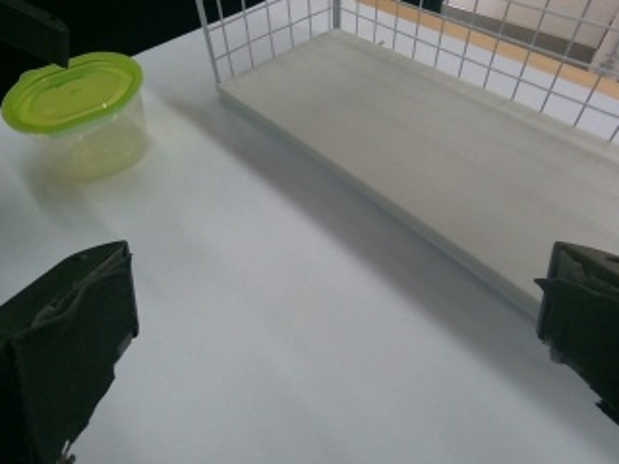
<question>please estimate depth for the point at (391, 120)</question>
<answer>33.2 cm</answer>
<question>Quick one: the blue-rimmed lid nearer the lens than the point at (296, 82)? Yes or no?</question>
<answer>not visible</answer>
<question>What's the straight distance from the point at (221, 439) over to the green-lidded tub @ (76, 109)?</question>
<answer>24.6 cm</answer>
